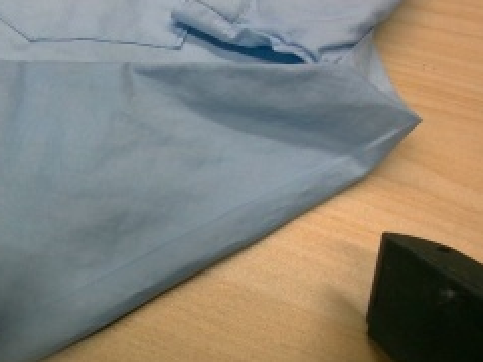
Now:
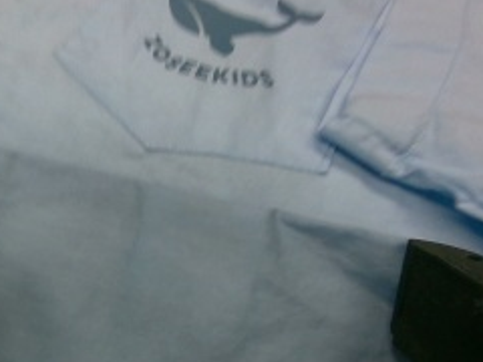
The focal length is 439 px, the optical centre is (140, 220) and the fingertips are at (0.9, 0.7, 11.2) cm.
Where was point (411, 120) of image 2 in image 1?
out of view
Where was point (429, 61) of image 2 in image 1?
out of view
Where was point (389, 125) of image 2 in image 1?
[221, 2]
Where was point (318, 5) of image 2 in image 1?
out of view
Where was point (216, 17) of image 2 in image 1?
out of view
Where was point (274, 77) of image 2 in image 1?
out of view
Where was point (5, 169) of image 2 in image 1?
out of view
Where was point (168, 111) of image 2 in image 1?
[48, 14]
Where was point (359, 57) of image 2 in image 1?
out of view
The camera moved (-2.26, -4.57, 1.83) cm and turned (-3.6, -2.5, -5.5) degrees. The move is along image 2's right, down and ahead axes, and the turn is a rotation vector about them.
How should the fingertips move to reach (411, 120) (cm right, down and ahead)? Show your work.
In image 1: out of view, so can't triangulate
Depth by eye ≈ 12.0 cm
Right of the camera = (x - centre x) * depth / focal length = (411 - 140) * 12.0 / 439 = 7.4 cm
Down from the camera = (y - centre y) * depth / focal length = (120 - 220) * 12.0 / 439 = -2.7 cm
From the fingertips = (right, down, depth) - fingertips = (7.4, -2.7, 12.0) - (0.9, 0.7, 11.2) = (6.5, -3.4, 0.8) cm
Between the fingers? no
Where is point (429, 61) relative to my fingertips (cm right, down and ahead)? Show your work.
In image 1: out of view, so can't triangulate
Depth by eye ≈ 13.0 cm
Right of the camera ≈ 8.7 cm
Down from the camera ≈ -4.8 cm
From the fingertips = (right, down, depth) - fingertips = (8.7, -4.8, 13.0) - (0.9, 0.7, 11.2) = (7.8, -5.5, 1.8) cm
Between the fingers? no
